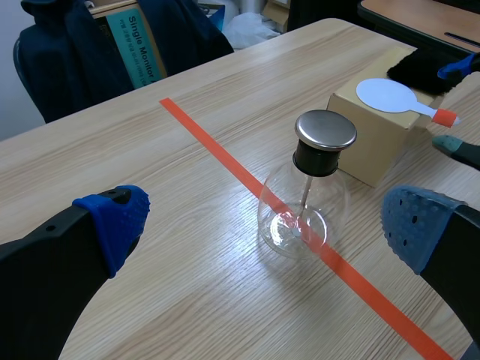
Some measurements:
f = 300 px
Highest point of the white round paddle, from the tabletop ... 0.10 m
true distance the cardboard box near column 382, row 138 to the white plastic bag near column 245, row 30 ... 2.14 m
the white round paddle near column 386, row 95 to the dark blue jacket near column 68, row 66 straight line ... 0.53 m
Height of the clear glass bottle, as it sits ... 0.15 m
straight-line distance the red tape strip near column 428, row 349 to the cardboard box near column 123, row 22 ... 0.66 m
